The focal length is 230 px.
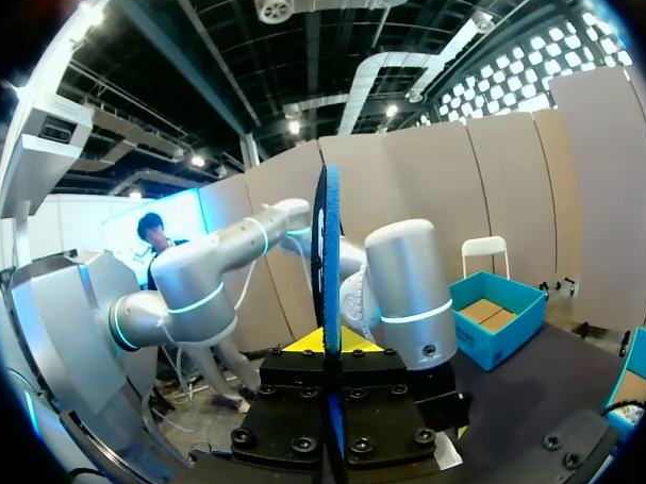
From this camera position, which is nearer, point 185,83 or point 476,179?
point 476,179

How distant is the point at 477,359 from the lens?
1.595ft

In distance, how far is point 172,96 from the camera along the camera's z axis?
2821 mm

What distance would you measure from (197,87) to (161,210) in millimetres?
2771

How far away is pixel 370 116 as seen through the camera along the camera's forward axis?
18.771ft

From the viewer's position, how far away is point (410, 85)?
13.823 ft

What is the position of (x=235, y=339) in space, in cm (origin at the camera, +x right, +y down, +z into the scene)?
(-95.9, 105.4, 213.9)

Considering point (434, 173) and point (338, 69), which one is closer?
point (434, 173)

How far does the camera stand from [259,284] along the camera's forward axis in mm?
2088

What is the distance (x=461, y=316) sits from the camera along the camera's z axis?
0.563m

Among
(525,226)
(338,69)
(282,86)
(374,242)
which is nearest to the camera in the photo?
(374,242)

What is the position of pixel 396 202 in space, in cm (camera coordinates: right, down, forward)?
(63.0, -34.2, 183.8)

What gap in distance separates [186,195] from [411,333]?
1960 mm

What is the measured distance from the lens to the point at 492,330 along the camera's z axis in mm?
584

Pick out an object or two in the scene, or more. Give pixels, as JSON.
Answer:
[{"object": "insole", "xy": [329, 304]}]

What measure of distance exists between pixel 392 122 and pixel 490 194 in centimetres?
519.5

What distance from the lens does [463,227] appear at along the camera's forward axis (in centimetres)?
177.4

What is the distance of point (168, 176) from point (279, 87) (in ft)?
10.843
